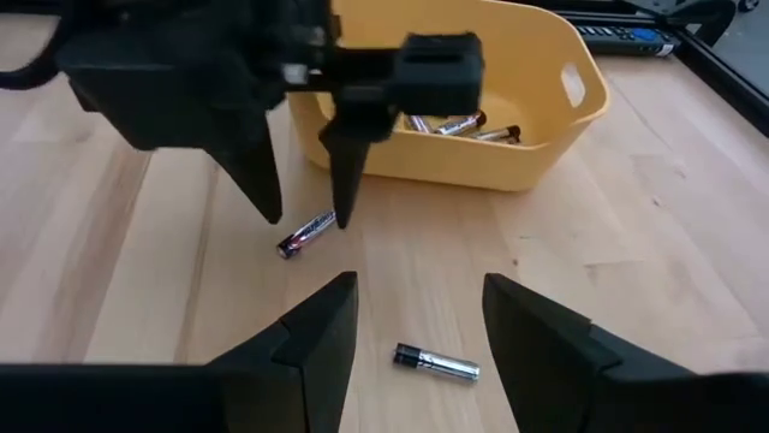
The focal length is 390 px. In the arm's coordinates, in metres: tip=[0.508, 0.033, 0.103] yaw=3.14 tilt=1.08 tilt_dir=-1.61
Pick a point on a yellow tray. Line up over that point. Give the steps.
Yellow tray: pixel (546, 95)
Going straight down, the gripper lands at: (398, 399)
Gap right in the image ≈ 0.114 m
Gap up in the image ≈ 0.207 m
Image right, in the arm's axes = (cos(yaw), sin(yaw)) = (cos(3.14), sin(3.14)) = (-1.000, 0.002)
Image up, in the arm's axes = (-sin(yaw), cos(yaw)) = (-0.002, -1.000)
Move = gap right · image right + gap up · image up = 0.114 · (-1.000, 0.002) + 0.207 · (-0.002, -1.000) = (-0.114, -0.207) m
Goal = tip + move = (0.508, 0.033) + (-0.114, -0.207) = (0.394, -0.174) m
Length of the move = √((-0.114)² + (-0.207)²) = 0.236 m
Already lined up (within 0.02 m)? 0.236 ≥ 0.02, so no
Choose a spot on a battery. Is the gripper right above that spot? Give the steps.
Battery: pixel (412, 356)
Going straight down, the gripper lands at: (398, 399)
Gap right in the image ≈ 0.007 m
Gap up in the image ≈ 0.019 m
Image right, in the arm's axes = (cos(yaw), sin(yaw)) = (cos(3.14), sin(3.14)) = (-1.000, 0.002)
Image up, in the arm's axes = (-sin(yaw), cos(yaw)) = (-0.002, -1.000)
Move = gap right · image right + gap up · image up = 0.007 · (-1.000, 0.002) + 0.019 · (-0.002, -1.000) = (-0.007, -0.019) m
Goal = tip + move = (0.508, 0.033) + (-0.007, -0.019) = (0.501, 0.014) m
Length of the move = √((-0.007)² + (-0.019)²) = 0.02025 m
Lined up (within 0.02 m)? 0.02025 ≥ 0.02, so no
